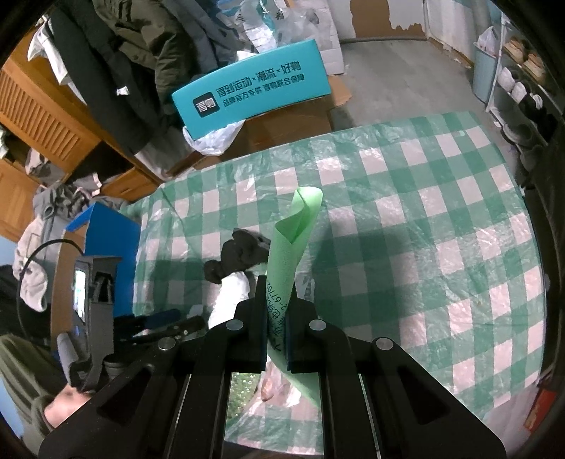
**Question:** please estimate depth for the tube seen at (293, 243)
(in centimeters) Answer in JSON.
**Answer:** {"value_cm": 9.5}

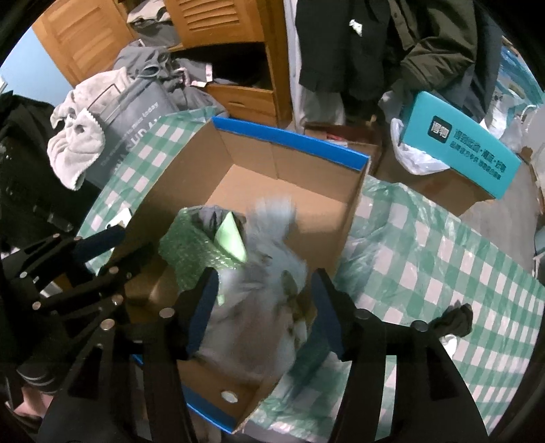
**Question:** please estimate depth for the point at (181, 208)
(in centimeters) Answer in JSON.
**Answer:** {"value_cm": 29.5}

